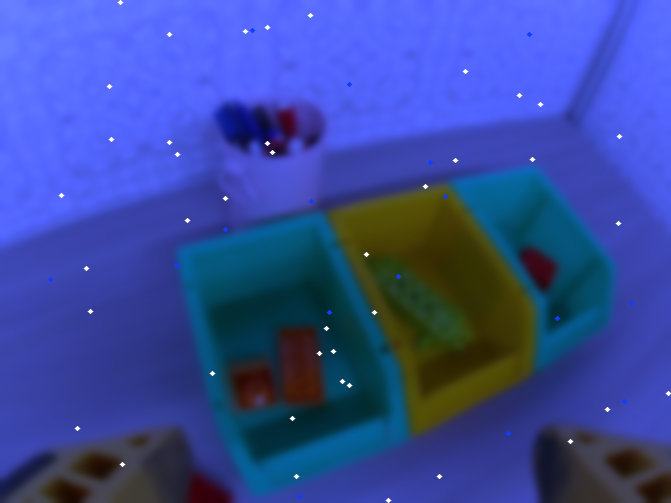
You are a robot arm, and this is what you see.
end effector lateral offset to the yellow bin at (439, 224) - Right 3.1 inches
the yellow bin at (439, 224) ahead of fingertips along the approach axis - 11.5 inches
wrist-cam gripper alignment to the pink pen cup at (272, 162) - Left 2.4 inches, then up 0.2 inches
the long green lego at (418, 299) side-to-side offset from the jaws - Right 2.2 inches
